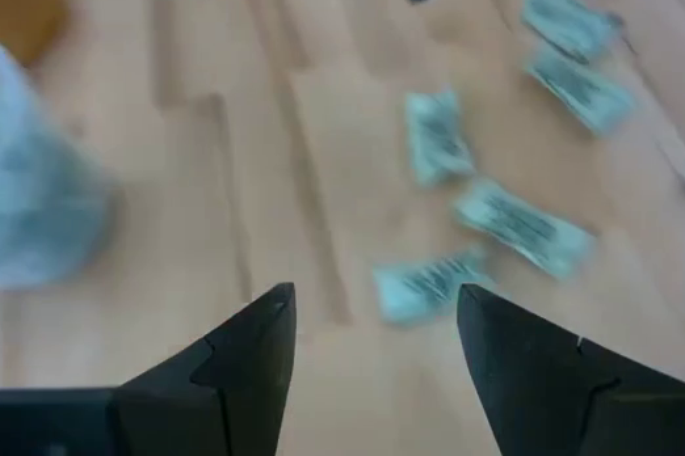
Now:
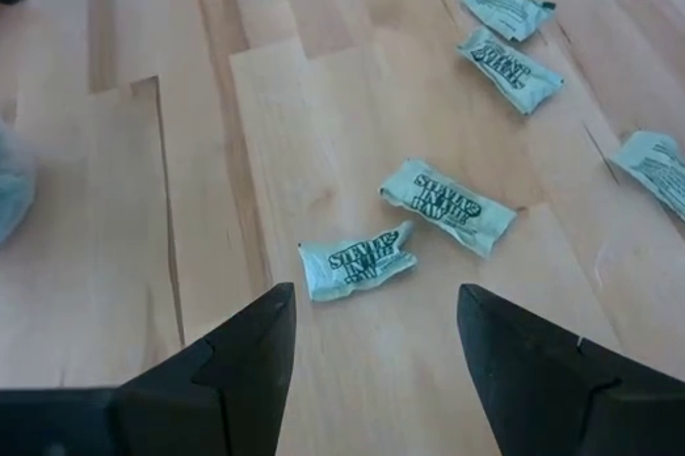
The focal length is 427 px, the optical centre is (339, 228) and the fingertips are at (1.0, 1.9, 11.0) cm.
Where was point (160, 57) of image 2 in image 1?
[222, 72]
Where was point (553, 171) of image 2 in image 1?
[627, 191]
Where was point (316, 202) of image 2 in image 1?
[389, 224]
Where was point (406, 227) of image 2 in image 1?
[481, 249]
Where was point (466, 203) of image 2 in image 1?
[540, 225]
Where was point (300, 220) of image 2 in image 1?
[373, 242]
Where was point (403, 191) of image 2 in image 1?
[478, 214]
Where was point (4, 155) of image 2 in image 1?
[73, 175]
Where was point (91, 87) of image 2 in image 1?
[156, 101]
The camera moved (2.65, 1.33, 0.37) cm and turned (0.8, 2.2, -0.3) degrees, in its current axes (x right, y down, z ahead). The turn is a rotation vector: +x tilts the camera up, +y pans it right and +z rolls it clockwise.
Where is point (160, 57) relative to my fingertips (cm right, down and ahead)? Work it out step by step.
Same point in image 1: (222, 72)
Lens distortion: small
Without the rotation = (222, 72) rotated by (-0.8, -2.2, 0.3) degrees = (206, 76)
Parallax in x = 206 − 160 = 46 px
Pixels from centre = 206 − 339 = -133 px
Depth = (focal length × move right − pixels from centre × move ahead) ÷ parallax = (427 × 2.65 − (-133) × 0.37) ÷ 46 = (1131.55 − (-49.21)) ÷ 46 = 1180.76 ÷ 46 = 25.7 cm
Right of the camera ≈ -10.9 cm
Down from the camera ≈ -10.4 cm
Offset = (right, down, depth) − fingertips = (-10.9, -10.4, 25.7) − (1.0, 1.9, 11.0) = (-11.9, -12.3, 14.7) cm
Between the fingers? no
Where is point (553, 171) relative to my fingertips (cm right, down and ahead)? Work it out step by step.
Same point in image 1: (627, 191)
Lens distortion: small
Without the rotation = (627, 191) rotated by (-0.8, -2.2, 0.3) degrees = (604, 199)
Parallax in x = 604 − 553 = 51 px
Pixels from centre = 604 − 339 = 265 px
Depth = (focal length × move right − pixels from centre × move ahead) ÷ parallax = (427 × 2.65 − 265 × 0.37) ÷ 51 = (1131.55 − 98.05) ÷ 51 = 1033.5 ÷ 51 = 20.3 cm
Right of the camera = (x − centre x) × depth ÷ focal length = (553 − 339) × 20.3 ÷ 427 = 10.2 cm
Down from the camera = (y − centre y) × depth ÷ focal length = (171 − 228) × 20.3 ÷ 427 = -2.7 cm
Offset = (right, down, depth) − fingertips = (10.2, -2.7, 20.3) − (1.0, 1.9, 11.0) = (9.2, -4.6, 9.3) cm
Between the fingers? no
